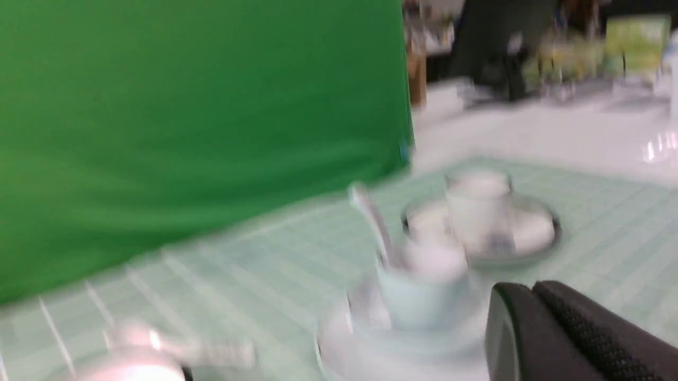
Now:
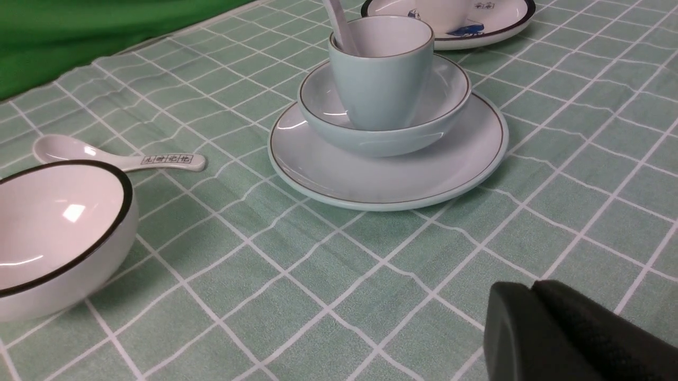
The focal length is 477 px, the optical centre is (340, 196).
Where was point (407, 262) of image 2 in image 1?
out of view
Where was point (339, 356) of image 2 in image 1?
out of view
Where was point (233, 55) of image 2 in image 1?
[287, 250]
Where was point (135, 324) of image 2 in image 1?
out of view
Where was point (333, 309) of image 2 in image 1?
out of view
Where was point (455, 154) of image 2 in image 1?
hidden
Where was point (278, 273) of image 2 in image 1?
out of view
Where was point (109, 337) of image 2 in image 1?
out of view
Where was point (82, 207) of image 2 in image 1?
out of view
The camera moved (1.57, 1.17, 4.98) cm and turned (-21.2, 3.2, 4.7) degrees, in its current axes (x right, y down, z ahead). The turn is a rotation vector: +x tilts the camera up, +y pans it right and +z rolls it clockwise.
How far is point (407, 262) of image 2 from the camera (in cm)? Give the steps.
Same point in image 1: out of view, so can't triangulate
Estimated depth ≈ 29.3 cm
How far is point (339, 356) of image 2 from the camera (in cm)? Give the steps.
Same point in image 1: out of view, so can't triangulate
Estimated depth ≈ 25.0 cm
